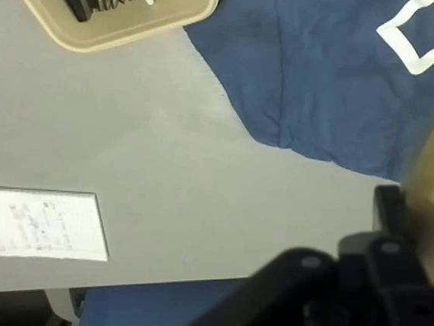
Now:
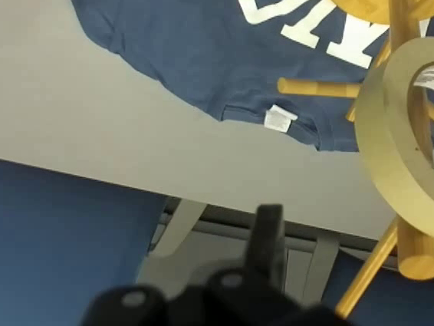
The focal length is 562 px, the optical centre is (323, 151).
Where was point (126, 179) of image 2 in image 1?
hidden
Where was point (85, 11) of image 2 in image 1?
[250, 117]
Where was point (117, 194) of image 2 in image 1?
hidden
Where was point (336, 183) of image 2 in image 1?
out of view
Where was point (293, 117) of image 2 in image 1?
out of view
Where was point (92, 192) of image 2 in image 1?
hidden
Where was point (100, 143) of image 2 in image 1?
[284, 238]
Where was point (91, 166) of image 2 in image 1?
hidden
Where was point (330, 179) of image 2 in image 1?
out of view
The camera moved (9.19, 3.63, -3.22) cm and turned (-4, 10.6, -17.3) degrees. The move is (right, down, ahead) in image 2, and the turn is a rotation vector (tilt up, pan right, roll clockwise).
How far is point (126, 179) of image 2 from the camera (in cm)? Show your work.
In image 1: hidden, so can't triangulate
Depth ≈ 82.6 cm
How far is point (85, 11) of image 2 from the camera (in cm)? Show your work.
In image 1: (250, 117)
Lens distortion: small
Corrected for the turn = (250, 117) rotated by (4, -10.6, 17.3) degrees = (161, 38)
Shift in x = 161 - 85 = 76 px
Pixels from centre = 161 - 323 = -162 px
Depth = (focal length * move right - pixels from centre * move ahead) / shift = (562 * 9.19 - (-162) * (-3.22)) / 76 = (5164.78 - 521.64) / 76 = 4643.14 / 76 = 61.1 cm
